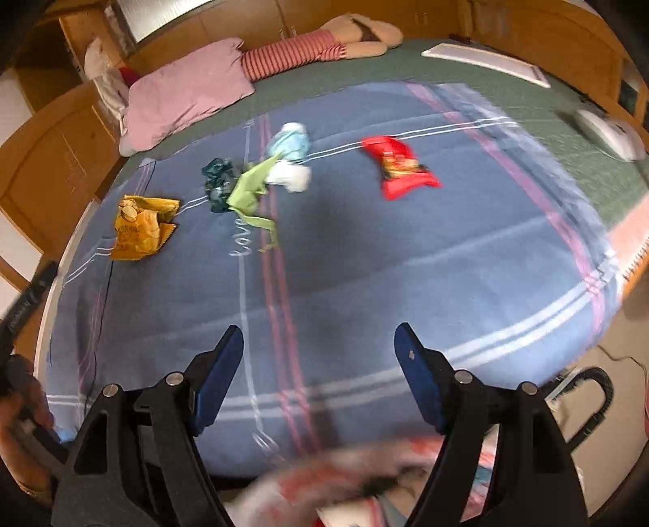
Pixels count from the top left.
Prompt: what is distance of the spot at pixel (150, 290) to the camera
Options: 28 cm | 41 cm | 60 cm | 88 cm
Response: 28 cm

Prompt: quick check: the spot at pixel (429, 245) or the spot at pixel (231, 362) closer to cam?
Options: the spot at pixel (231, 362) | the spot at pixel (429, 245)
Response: the spot at pixel (231, 362)

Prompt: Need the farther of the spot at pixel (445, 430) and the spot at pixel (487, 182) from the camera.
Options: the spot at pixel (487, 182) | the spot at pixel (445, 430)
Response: the spot at pixel (487, 182)

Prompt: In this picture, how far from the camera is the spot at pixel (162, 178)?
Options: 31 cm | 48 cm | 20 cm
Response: 48 cm

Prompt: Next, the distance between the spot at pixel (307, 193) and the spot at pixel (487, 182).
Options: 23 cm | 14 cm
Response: 23 cm

